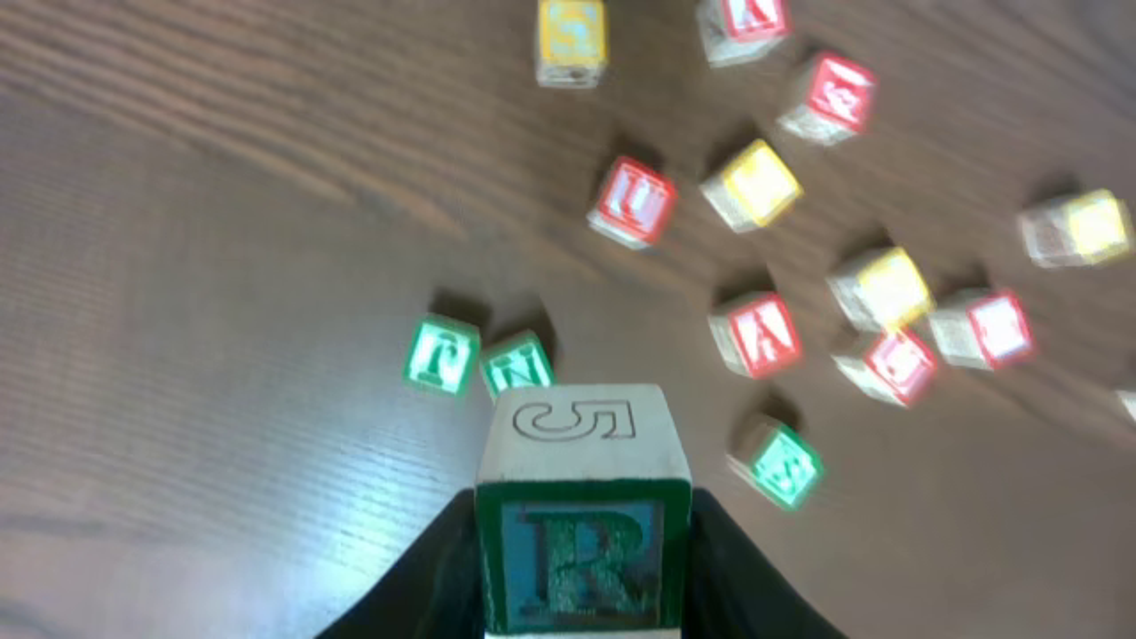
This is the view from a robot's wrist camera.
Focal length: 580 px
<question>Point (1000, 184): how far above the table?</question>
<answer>about 0 in</answer>
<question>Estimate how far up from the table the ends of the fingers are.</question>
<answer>about 8 in</answer>
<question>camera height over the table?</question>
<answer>about 12 in</answer>
